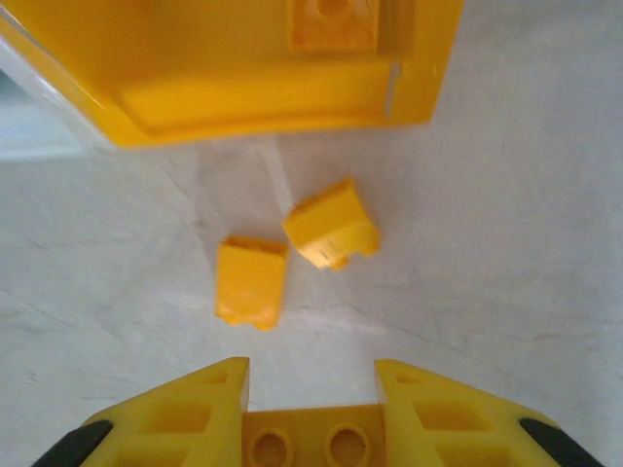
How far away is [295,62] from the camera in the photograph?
0.12 meters

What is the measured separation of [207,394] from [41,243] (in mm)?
185

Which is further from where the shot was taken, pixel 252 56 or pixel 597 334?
pixel 597 334

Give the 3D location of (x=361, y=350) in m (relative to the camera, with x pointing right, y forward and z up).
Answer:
(0.028, 0.199, -0.060)

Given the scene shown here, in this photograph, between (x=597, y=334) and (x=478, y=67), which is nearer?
(x=478, y=67)

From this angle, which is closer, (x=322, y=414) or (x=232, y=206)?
(x=322, y=414)

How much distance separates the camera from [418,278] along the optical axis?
0.600ft

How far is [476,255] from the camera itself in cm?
17.6

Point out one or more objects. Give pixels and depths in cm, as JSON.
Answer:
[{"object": "orange-yellow bin", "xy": [253, 97], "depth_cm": 12.9}, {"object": "yellow brick", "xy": [310, 443], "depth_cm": 7.5}]

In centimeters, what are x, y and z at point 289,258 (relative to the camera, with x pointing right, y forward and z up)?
(-0.9, 18.9, -1.2)

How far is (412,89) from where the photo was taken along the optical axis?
121 millimetres

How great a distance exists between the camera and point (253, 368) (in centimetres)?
8.3

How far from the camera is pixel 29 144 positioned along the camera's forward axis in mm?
148

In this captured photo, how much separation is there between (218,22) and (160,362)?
0.18 metres

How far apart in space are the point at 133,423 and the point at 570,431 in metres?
0.22

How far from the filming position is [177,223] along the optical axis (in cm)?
19.1

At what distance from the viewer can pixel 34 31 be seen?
10.2 centimetres

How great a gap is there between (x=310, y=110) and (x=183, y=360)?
158 mm
